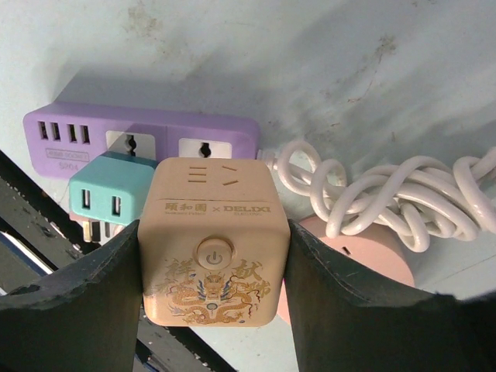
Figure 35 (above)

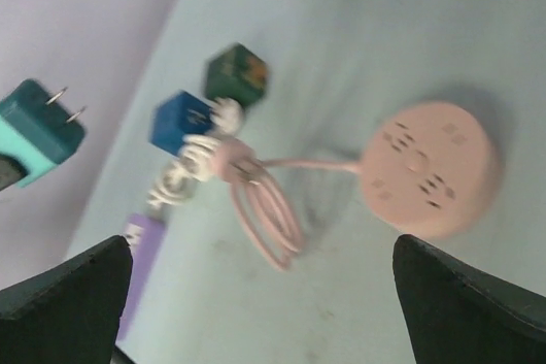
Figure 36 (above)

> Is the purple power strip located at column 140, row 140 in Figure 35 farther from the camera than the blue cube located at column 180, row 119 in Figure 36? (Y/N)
N
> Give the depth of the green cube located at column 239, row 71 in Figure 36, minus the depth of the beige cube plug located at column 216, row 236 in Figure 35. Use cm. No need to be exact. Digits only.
39
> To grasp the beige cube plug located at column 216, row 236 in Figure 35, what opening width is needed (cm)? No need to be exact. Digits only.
5
